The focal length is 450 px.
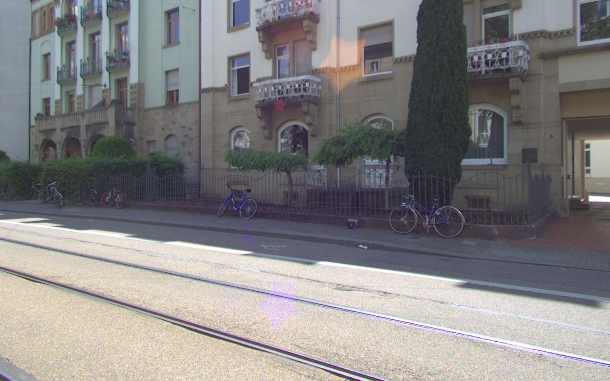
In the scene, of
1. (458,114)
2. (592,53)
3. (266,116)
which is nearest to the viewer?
(458,114)

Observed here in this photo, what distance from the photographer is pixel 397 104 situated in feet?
58.8

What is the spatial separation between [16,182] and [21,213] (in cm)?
728

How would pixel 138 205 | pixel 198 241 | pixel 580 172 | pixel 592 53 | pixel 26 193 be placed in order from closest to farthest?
pixel 198 241, pixel 592 53, pixel 138 205, pixel 26 193, pixel 580 172

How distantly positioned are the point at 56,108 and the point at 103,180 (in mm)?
16565

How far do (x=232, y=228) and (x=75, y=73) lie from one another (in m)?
24.4

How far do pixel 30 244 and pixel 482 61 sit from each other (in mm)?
14812

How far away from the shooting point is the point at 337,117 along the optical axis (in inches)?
760

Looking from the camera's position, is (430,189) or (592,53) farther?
(592,53)

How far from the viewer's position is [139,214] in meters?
15.9

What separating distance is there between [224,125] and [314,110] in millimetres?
5810

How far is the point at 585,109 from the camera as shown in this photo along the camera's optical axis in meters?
15.3

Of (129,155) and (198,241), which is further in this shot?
(129,155)

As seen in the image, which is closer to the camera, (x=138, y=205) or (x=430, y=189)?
(x=430, y=189)

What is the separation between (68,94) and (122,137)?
9.47 metres

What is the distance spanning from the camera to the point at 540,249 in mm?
9682

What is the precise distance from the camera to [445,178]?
11283mm

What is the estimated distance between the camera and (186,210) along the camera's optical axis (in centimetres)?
1577

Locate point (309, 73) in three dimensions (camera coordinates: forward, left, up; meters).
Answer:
(19.15, -0.15, 4.88)

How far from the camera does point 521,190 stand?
50.3 feet

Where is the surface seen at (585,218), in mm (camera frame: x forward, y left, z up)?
(14903, -8591, -789)

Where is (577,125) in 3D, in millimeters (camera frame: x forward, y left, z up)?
(18338, -10388, 2467)

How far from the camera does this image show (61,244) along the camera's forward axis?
9.39 m
